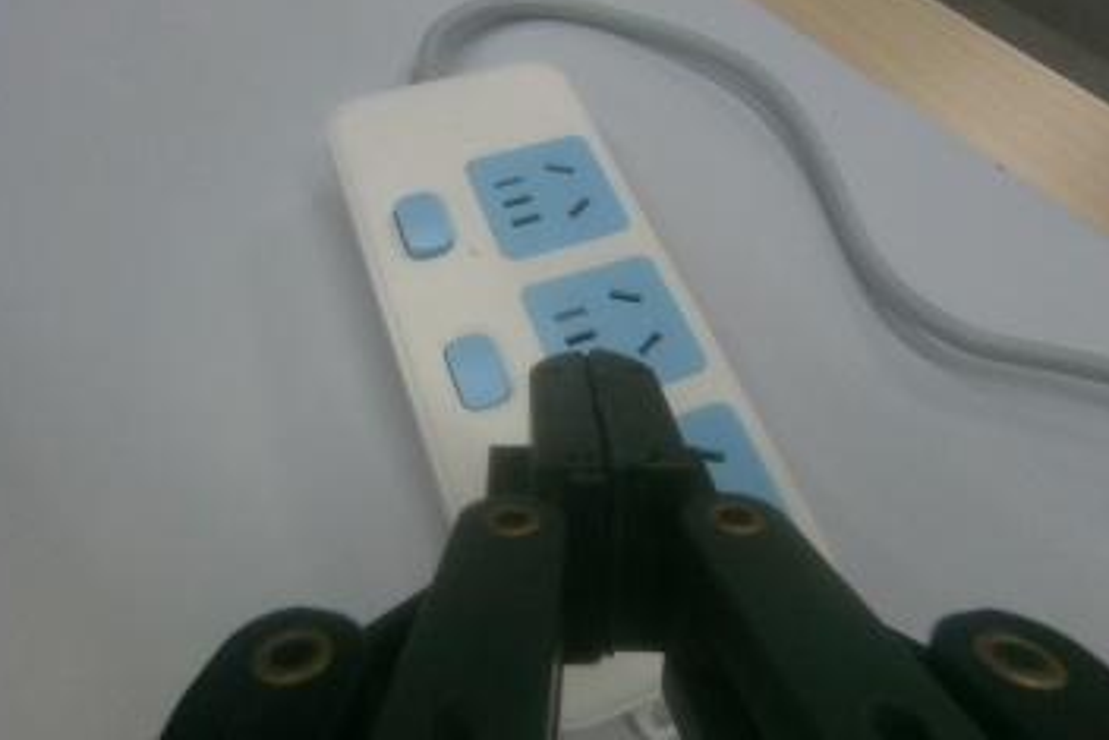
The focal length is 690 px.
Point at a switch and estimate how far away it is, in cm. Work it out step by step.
Location: (477, 370)
Edge pixels: (452, 380), (503, 363)
Span in pixels = sqrt((503 - 452)**2 + (380 - 363)**2) = 54 px
Physical span ~ 1.2 cm
Depth = focal length * physical span / span in pixels = 690 * 1.2 / 54 = 15.3 cm
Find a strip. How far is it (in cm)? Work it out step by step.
Location: (395, 159)
Edge pixels: (419, 421), (678, 277)
Span in pixels = sqrt((678 - 419)**2 + (421 - 277)**2) = 296 px
Physical span ~ 7.2 cm
Depth = focal length * physical span / span in pixels = 690 * 7.2 / 296 = 16.8 cm
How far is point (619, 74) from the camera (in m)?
0.24
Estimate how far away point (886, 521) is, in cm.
17.4
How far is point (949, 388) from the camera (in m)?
0.19
